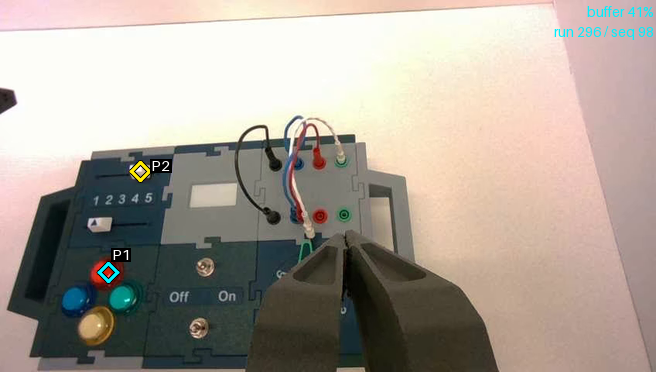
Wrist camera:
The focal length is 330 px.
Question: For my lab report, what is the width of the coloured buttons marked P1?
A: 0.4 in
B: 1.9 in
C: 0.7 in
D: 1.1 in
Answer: D

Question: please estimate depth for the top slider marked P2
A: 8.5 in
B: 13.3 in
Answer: B

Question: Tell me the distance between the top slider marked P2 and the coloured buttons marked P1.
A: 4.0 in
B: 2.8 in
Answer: A

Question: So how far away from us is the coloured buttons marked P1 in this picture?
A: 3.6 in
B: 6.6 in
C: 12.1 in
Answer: C

